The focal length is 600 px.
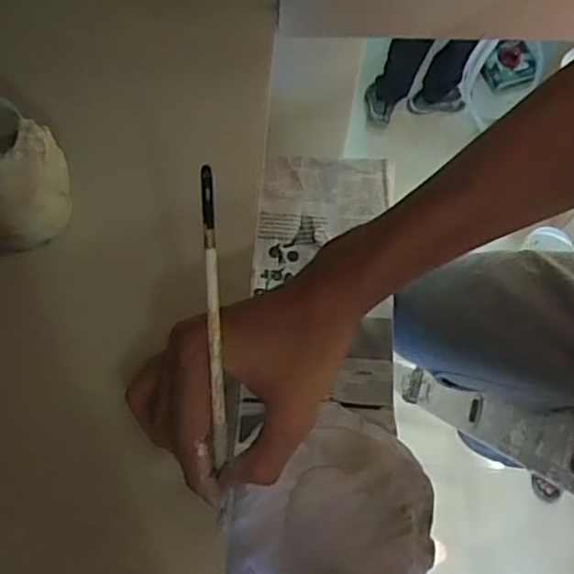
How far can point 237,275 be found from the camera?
0.39m

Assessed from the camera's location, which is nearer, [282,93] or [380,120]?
[282,93]

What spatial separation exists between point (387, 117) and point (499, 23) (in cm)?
237.2

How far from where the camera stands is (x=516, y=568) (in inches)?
78.46

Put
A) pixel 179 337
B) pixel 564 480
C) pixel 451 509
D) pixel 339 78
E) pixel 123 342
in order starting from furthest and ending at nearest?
pixel 451 509, pixel 339 78, pixel 564 480, pixel 123 342, pixel 179 337

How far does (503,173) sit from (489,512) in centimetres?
203.2

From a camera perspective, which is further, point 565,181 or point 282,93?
point 282,93

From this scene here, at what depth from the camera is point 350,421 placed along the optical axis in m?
0.48

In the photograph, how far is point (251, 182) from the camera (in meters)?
0.41

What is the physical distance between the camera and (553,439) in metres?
0.46

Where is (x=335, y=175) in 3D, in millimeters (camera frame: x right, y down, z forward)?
(46, -107, 579)

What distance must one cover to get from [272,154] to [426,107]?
233.2 centimetres

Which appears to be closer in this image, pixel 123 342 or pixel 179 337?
pixel 179 337

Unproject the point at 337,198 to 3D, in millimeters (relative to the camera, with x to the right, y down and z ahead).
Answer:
(48, -84, 570)

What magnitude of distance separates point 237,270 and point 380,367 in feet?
0.58

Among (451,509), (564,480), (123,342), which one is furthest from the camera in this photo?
(451,509)

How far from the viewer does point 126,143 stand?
1.394 ft

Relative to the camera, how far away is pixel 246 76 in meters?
0.45

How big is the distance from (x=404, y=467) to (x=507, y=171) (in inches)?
9.97

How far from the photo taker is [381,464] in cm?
46.3

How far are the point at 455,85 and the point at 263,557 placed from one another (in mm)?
2495

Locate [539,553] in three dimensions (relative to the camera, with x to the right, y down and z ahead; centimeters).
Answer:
(83.9, 88.5, 200.0)

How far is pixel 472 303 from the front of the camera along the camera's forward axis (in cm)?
49.2
